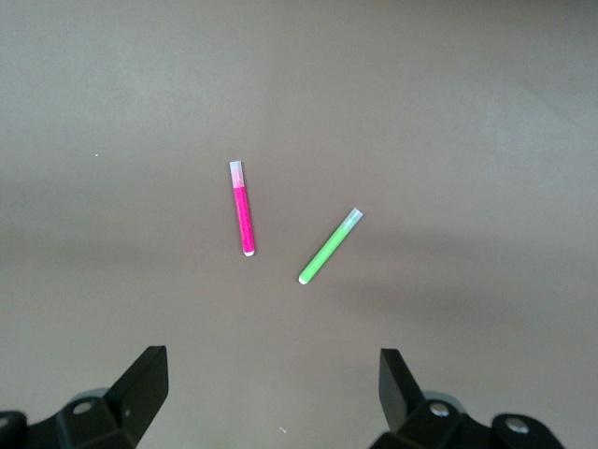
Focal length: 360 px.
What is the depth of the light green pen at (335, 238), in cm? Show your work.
Actual span ≈ 13.3 cm
Edge pixels: (300, 283), (359, 210)
Span in the image = √((359 - 300)² + (283 - 210)²) = 94 px
Depth = focal length × actual span / span in the image = 360 × 13.3 / 94 = 50.9 cm
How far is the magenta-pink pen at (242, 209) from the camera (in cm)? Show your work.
Actual span ≈ 13.2 cm
Edge pixels: (235, 161), (249, 255)
Span in the image = √((249 - 235)² + (255 - 161)²) = 95 px
Depth = focal length × actual span / span in the image = 360 × 13.2 / 95 = 50.0 cm
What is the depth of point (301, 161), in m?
0.494
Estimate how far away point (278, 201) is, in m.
0.506
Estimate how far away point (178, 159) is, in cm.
49.6
